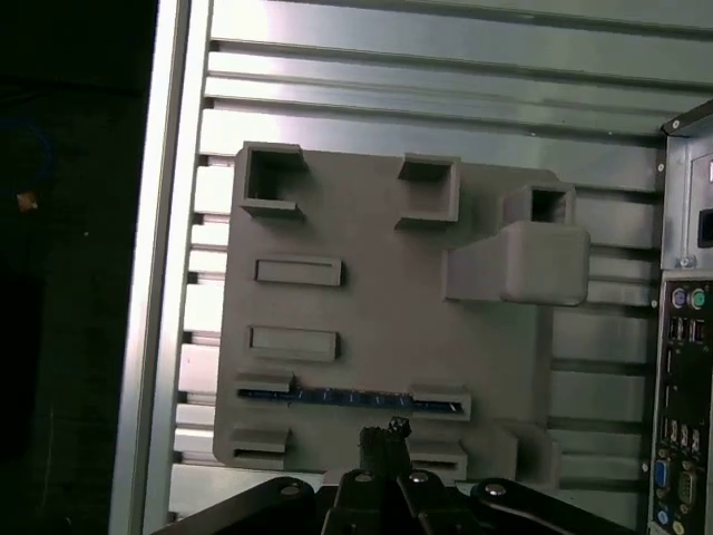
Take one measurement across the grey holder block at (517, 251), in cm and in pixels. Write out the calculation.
True size ~ 2.9 cm
Opposite edges: (514, 302), (519, 221)
Size in pixels = sqrt((519 - 514)**2 + (302 - 221)**2) = 81 px
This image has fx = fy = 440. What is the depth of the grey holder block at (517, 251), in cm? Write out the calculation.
Depth = focal length * true size / size in pixels = 440 * 2.9 / 81 = 15.8 cm
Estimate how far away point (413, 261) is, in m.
0.290
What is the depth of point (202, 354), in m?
0.292
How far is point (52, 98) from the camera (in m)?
1.114
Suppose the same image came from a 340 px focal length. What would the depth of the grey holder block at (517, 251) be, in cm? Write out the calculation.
Depth = focal length * true size / size in pixels = 340 * 2.9 / 81 = 12.2 cm
